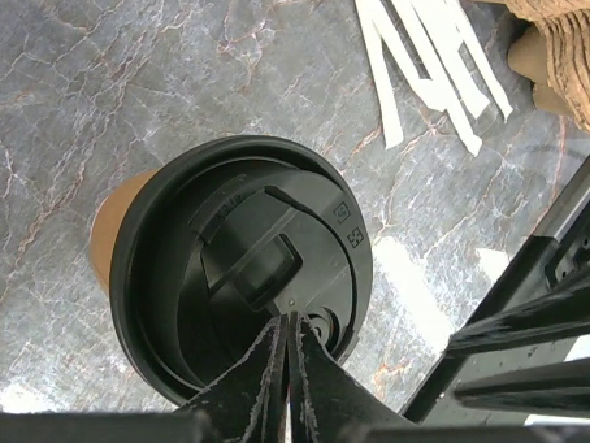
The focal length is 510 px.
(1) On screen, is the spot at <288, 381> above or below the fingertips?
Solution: Below.
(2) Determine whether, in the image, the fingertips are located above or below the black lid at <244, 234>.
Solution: Below.
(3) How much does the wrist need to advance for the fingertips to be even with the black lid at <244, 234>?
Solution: Approximately 1.3 centimetres.
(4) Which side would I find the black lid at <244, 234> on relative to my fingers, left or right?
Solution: Left.
